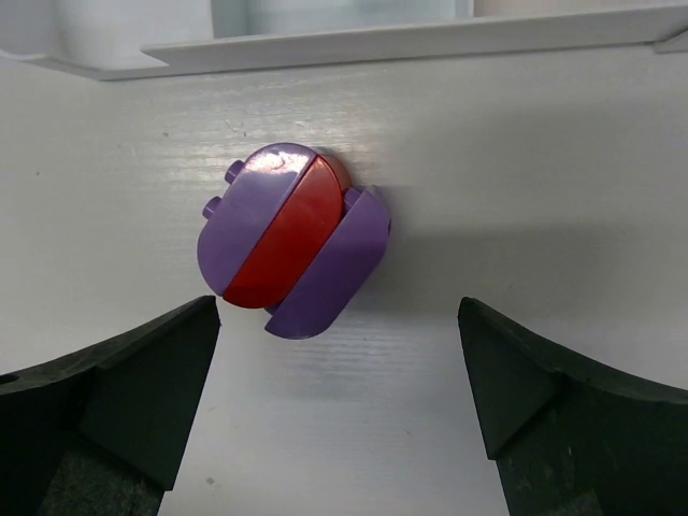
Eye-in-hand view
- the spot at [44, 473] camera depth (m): 0.069
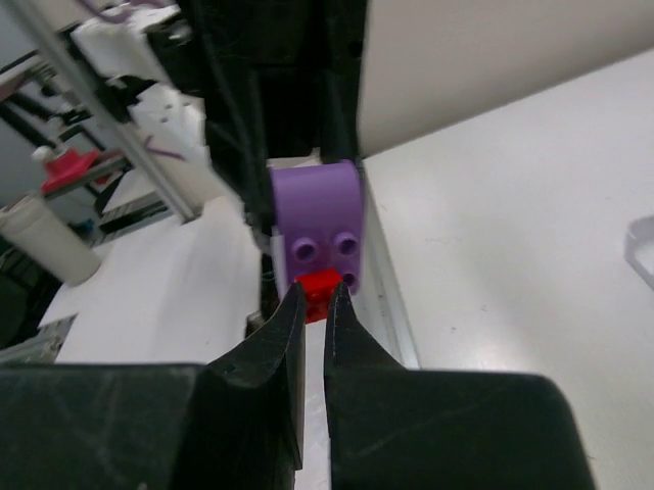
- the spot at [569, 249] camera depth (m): 0.445
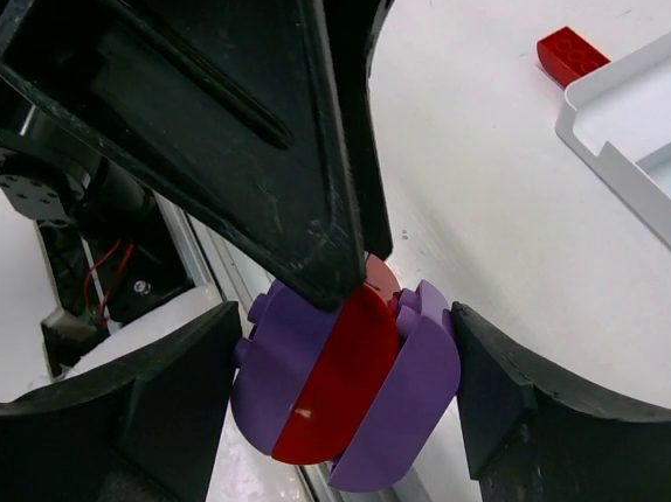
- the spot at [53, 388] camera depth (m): 0.082
